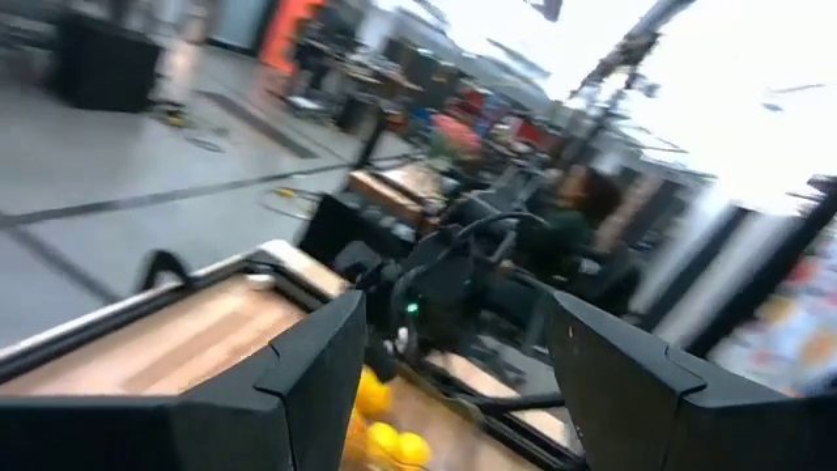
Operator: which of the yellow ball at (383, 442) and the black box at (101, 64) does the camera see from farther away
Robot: The black box
